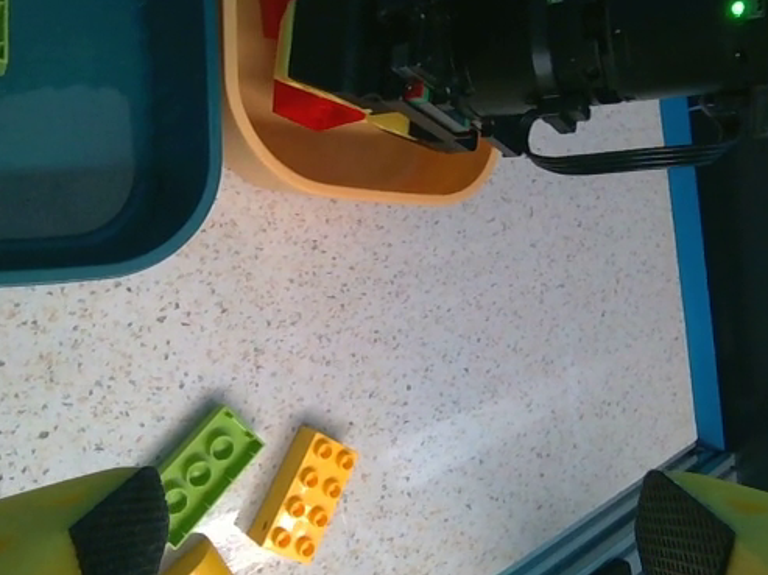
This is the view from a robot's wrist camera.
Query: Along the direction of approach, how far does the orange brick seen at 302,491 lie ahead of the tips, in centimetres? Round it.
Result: Roughly 16 centimetres
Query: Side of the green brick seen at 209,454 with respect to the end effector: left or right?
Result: Left
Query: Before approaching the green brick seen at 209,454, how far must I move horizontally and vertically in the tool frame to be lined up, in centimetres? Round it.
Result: Left 9 centimetres and down 14 centimetres
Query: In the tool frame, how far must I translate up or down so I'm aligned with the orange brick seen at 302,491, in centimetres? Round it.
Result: Down 17 centimetres
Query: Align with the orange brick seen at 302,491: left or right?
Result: Left
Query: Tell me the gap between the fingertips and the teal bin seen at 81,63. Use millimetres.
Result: Roughly 266 millimetres
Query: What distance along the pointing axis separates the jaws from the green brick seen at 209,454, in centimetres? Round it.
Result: Roughly 16 centimetres
